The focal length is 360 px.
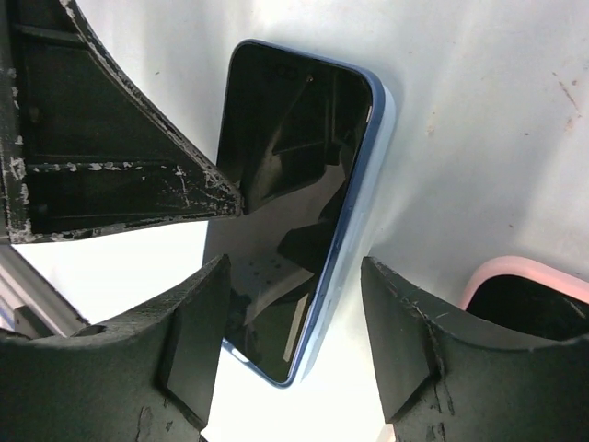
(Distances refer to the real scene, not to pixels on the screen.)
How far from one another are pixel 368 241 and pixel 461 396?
0.318 feet

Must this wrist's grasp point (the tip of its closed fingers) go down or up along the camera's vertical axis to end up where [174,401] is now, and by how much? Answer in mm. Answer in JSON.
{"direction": "down", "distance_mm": 25}

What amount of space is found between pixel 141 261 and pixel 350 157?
0.18m

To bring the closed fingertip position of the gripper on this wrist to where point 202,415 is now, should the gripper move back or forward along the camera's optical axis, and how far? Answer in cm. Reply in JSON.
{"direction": "back", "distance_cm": 4.1}

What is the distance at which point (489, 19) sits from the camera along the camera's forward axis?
118mm

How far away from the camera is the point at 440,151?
0.13 meters

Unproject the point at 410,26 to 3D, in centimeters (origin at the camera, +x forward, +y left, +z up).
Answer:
(13.1, -4.1, 7.2)

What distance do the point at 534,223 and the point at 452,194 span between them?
28mm

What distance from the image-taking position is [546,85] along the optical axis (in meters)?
0.11

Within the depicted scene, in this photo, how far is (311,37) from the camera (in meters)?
0.15

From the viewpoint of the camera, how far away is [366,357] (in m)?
0.17

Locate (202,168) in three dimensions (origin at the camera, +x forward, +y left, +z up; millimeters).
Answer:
(151, 40, 23)

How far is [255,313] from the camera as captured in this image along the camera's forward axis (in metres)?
0.18

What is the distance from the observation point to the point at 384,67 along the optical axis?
0.455ft

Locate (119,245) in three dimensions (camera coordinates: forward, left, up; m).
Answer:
(0.264, 0.132, -0.016)

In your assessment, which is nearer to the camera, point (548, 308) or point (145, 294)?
point (548, 308)

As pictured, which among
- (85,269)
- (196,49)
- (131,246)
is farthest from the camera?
(85,269)

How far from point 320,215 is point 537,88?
0.09 metres

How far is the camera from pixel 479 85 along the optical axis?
0.12 metres

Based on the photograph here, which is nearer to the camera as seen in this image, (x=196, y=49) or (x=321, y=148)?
(x=321, y=148)

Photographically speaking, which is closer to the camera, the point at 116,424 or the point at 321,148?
the point at 116,424

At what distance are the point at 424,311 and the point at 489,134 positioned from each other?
0.236 feet

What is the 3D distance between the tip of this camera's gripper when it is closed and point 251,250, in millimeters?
32

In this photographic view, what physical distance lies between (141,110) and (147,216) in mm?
40

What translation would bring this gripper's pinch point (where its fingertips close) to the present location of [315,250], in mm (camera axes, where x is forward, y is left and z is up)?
(2, -8, 5)

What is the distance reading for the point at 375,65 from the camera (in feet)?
0.46

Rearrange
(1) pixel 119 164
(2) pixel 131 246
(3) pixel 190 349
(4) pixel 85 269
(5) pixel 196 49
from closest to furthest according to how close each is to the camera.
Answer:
(3) pixel 190 349
(1) pixel 119 164
(5) pixel 196 49
(2) pixel 131 246
(4) pixel 85 269
